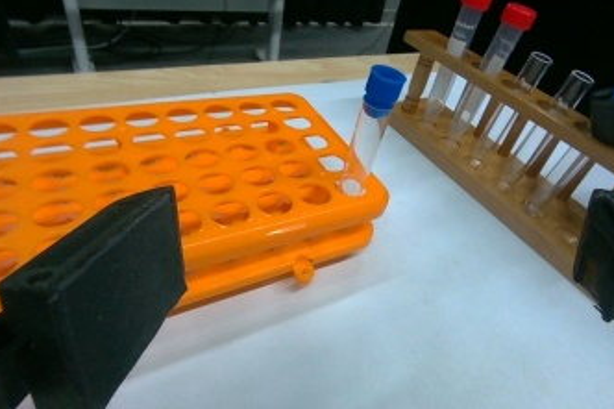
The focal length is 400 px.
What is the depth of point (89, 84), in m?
0.37
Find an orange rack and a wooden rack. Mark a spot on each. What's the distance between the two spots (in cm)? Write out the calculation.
Orange rack: pixel (246, 152), depth ~ 22.9 cm
Wooden rack: pixel (552, 232), depth ~ 28.1 cm
Difference in the image plane ~ 20.8 cm
Depth difference = 28.1 - 22.9 = 5.2 cm
Straight-line distance = sqrt(difference in the image plane**2 + depth difference**2) = sqrt(20.8**2 + 5.2**2) = 21.4 cm
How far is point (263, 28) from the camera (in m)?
2.19
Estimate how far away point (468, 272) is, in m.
0.26
